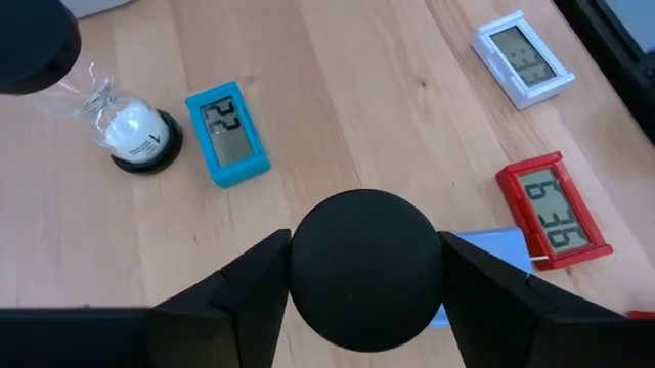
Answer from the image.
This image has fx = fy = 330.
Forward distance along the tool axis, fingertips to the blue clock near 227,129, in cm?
11.2 cm.
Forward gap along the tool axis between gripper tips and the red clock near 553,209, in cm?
7.5 cm.
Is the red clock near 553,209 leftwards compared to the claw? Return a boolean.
False
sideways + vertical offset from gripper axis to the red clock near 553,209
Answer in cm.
11.6 cm to the right and 2.0 cm down.
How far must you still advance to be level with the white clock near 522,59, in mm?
139 mm.
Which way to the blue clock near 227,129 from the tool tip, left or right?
Left.
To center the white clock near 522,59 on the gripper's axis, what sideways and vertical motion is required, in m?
0.118 m to the right and 0.061 m up.
